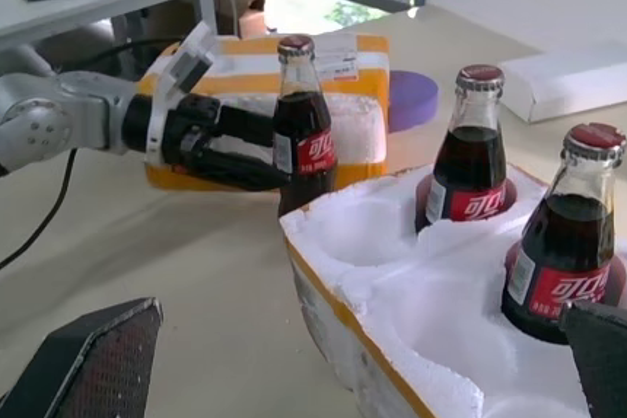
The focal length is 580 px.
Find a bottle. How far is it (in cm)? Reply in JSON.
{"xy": [565, 257], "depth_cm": 29.9}
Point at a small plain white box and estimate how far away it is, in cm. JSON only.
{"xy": [554, 83], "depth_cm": 61.3}
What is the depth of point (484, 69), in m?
0.34
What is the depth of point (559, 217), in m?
0.30
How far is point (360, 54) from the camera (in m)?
0.59
